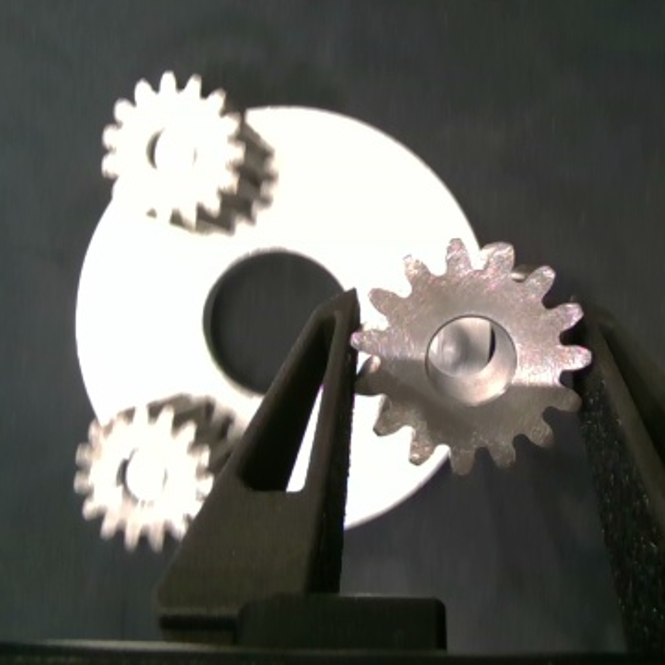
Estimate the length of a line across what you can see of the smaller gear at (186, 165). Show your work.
Real size ≈ 3.8 cm
Edge pixels: (166, 220), (213, 93)
Size in pixels = √((213 - 166)² + (220 - 93)²) = 135 px
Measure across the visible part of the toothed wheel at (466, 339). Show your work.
Real size ≈ 3.8 cm
Edge pixels: (448, 249), (491, 457)
Size in pixels = √((491 - 448)² + (457 - 249)²) = 212 px
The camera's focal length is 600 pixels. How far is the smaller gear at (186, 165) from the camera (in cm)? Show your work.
Depth = focal length × real size / size in pixels = 600 × 3.8 / 135 = 16.9 cm
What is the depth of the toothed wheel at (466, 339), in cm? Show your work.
Depth = focal length × real size / size in pixels = 600 × 3.8 / 212 = 10.8 cm
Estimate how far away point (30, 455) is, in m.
0.210
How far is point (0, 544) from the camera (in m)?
0.212
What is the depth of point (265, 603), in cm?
6.2
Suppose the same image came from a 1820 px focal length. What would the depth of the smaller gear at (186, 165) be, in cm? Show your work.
Depth = focal length × real size / size in pixels = 1820 × 3.8 / 135 = 51.2 cm
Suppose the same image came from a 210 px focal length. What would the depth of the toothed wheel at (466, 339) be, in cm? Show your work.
Depth = focal length × real size / size in pixels = 210 × 3.8 / 212 = 3.8 cm
